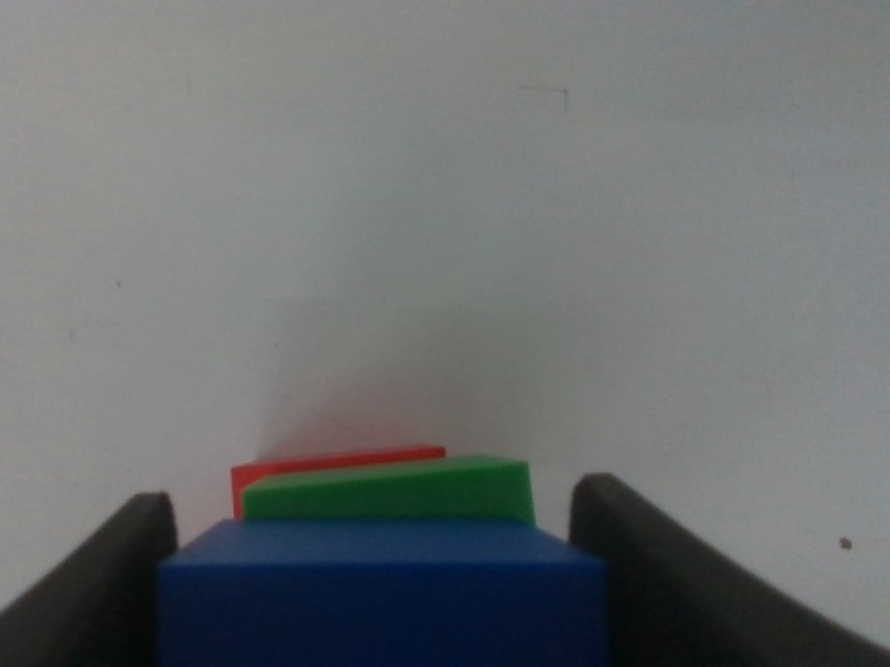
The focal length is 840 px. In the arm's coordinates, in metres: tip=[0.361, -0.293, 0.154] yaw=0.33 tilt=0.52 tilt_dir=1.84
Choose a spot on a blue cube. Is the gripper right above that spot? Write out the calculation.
Blue cube: pixel (290, 593)
Going straight down, the gripper lands at: (393, 539)
Error right in the picture ≈ -0.014 m
Error up in the picture ≈ -0.005 m
Picture right, in the arm's axes = (cos(yaw), sin(yaw)) = (cos(0.33), sin(0.33)) = (0.946, 0.324)
Picture up, in the arm's axes = (-sin(yaw), cos(yaw)) = (-0.324, 0.946)
Move = error right × picture right + error up × picture up = -0.014 × (0.946, 0.324) + (-0.005) × (-0.324, 0.946) = (-0.012, -0.009) m
Target = tip + move = (0.361, -0.293) + (-0.012, -0.009) = (0.349, -0.302) m
Distance to move = √((-0.012)² + (-0.009)²) = 0.015 m
Lined up (within 0.02 m)? 0.015 < 0.02, so yes
